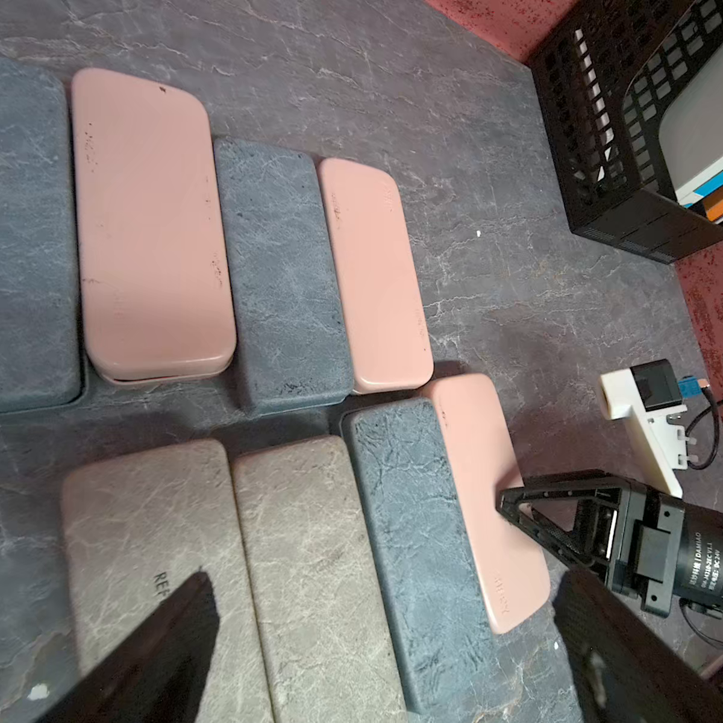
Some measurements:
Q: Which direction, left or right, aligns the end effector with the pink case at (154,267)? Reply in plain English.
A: From what I can see, left.
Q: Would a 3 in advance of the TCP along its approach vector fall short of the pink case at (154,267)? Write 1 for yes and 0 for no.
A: 1
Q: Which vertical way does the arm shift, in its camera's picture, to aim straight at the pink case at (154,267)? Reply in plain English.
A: Move the hand up.
